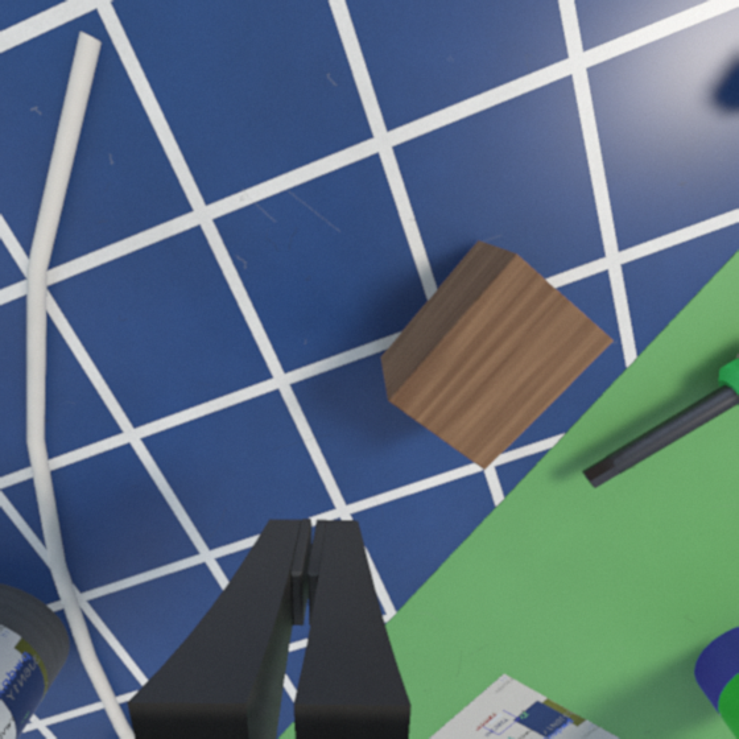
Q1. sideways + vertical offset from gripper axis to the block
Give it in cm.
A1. 4.2 to the right and 3.3 up

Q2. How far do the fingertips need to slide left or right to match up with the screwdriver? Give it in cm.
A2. 11.2 to the right

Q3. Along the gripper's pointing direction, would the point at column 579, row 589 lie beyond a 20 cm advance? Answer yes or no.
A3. no

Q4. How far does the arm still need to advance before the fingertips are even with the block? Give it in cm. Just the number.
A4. 3.0

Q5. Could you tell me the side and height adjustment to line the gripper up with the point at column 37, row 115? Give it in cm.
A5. 8.0 to the left and 9.2 up

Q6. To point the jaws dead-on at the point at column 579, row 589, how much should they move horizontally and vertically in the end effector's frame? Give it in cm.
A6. 9.9 to the right and 8.2 down

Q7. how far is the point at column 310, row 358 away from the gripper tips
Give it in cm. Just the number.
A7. 6.9

